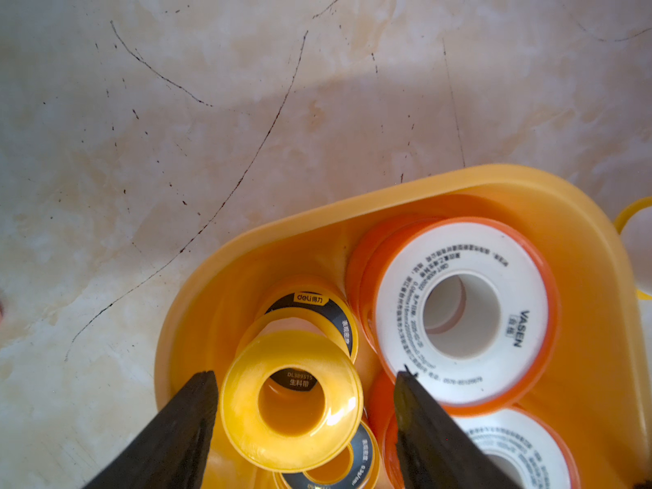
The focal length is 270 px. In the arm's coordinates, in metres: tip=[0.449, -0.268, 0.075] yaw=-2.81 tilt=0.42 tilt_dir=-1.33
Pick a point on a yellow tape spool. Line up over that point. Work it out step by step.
Yellow tape spool: pixel (247, 406)
Spot straight below the gripper: (297, 376)
Offset right in the picture ≈ -0.018 m
Offset up in the picture ≈ -0.010 m
Picture right, in the arm's axes = (cos(yaw), sin(yaw)) = (cos(-2.81), sin(-2.81)) = (-0.946, -0.326)
Picture up, in the arm's axes = (-sin(yaw), cos(yaw)) = (0.326, -0.946)
Move = offset right × picture right + offset up × picture up = -0.018 × (-0.946, -0.326) + (-0.010) × (0.326, -0.946) = (0.014, 0.015) m
Target = tip + move = (0.449, -0.268) + (0.014, 0.015) = (0.463, -0.253) m
Length of the move = √(0.014² + 0.015²) = 0.021 m
Lined up to begin with (within 0.02 m)? 0.021 ≥ 0.02, so no
